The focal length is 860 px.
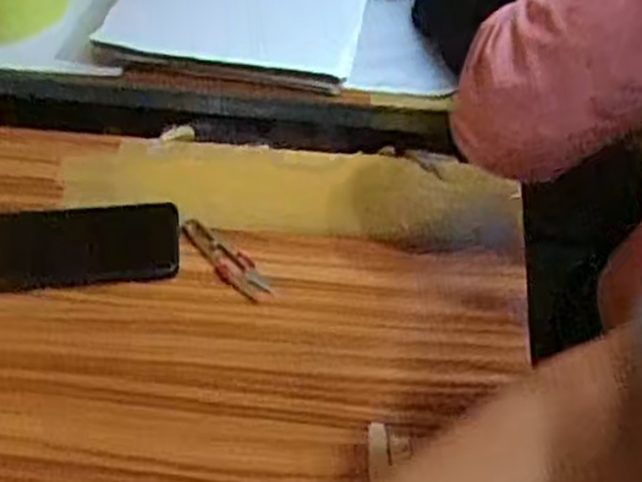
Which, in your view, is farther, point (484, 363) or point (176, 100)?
point (176, 100)

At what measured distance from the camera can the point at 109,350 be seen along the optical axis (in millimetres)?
636

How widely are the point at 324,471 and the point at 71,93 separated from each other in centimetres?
48.7

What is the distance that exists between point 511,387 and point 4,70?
651mm

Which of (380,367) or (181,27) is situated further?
(181,27)

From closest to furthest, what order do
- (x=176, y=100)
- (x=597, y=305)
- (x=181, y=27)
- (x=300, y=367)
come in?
1. (x=300, y=367)
2. (x=597, y=305)
3. (x=176, y=100)
4. (x=181, y=27)

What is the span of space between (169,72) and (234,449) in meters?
0.399

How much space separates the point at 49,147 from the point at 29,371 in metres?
0.231

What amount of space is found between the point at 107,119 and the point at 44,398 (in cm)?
36.4

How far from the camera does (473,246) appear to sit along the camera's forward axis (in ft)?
2.339

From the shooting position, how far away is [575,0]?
47.2 cm

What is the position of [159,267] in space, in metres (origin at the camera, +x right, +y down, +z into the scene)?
(-0.129, 0.021, 0.683)

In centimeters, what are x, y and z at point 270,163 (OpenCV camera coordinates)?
(-4.4, -6.8, 75.6)

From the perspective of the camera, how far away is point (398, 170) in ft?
2.487

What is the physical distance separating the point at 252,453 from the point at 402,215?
250 millimetres

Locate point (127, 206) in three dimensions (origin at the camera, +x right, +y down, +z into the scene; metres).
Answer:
(-0.163, -0.029, 0.720)

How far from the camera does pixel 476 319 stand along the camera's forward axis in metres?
0.664

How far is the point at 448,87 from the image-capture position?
2.693ft

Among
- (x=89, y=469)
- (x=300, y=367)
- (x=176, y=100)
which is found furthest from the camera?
(x=176, y=100)

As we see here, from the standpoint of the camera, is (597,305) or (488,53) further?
(597,305)

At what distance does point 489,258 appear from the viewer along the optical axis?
70.5 cm

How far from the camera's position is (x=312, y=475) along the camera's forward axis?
0.576m

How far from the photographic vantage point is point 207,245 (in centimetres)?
70.2
